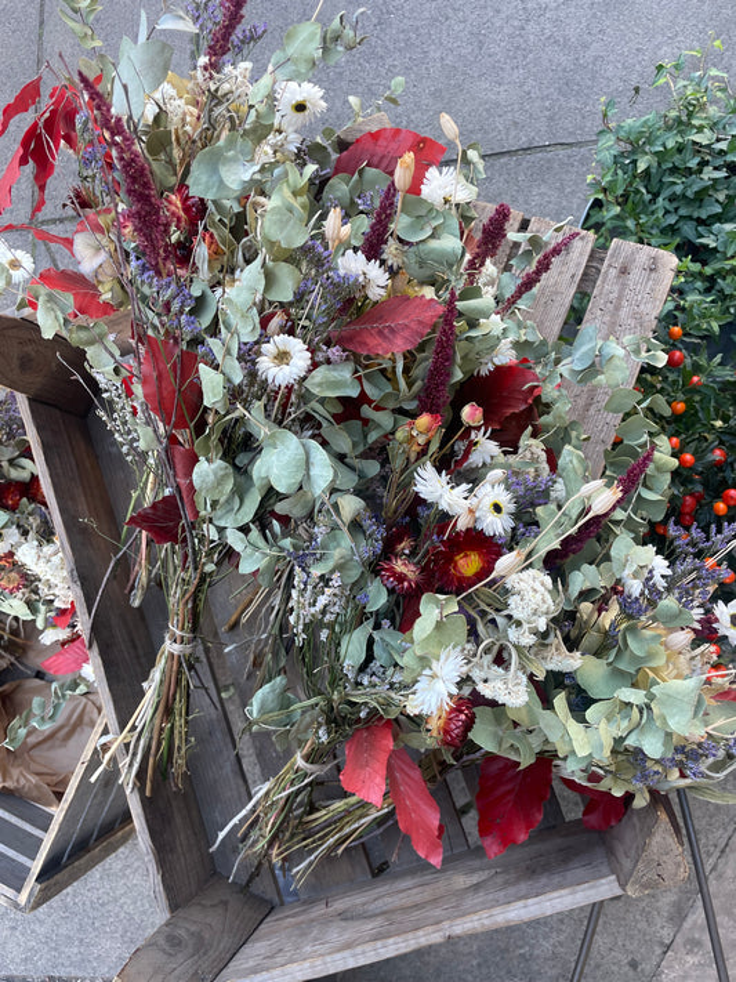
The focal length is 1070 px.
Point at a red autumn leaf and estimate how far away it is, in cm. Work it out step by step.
Pixel: (414, 807)
Endpoints: (394, 749), (438, 868)
Apparent size = √((438 − 394)² + (868 − 749)²) = 127 px
True size ≈ 10.1 cm
Depth = focal length × true size / apparent size = 1070 × 10.1 / 127 = 85.1 cm
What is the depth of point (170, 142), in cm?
84.4
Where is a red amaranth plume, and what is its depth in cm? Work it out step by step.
Pixel: (136, 185)
Endpoints: (82, 72), (170, 272)
Apparent size = √((170 − 82)² + (272 − 72)²) = 219 px
True size ≈ 13.7 cm
Depth = focal length × true size / apparent size = 1070 × 13.7 / 219 = 66.9 cm
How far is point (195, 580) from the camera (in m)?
0.887
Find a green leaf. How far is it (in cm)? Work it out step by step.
Pixel: (140, 73)
Endpoints: (120, 113), (155, 39)
Apparent size = √((155 − 120)² + (113 − 39)²) = 82 px
True size ≈ 5.9 cm
Depth = focal length × true size / apparent size = 1070 × 5.9 / 82 = 77.0 cm
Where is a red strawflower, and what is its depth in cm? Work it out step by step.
Pixel: (463, 560)
Endpoints: (432, 576), (497, 543)
Apparent size = √((497 − 432)² + (576 − 543)²) = 73 px
True size ≈ 5.3 cm
Depth = focal length × true size / apparent size = 1070 × 5.3 / 73 = 77.7 cm
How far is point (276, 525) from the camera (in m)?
0.849
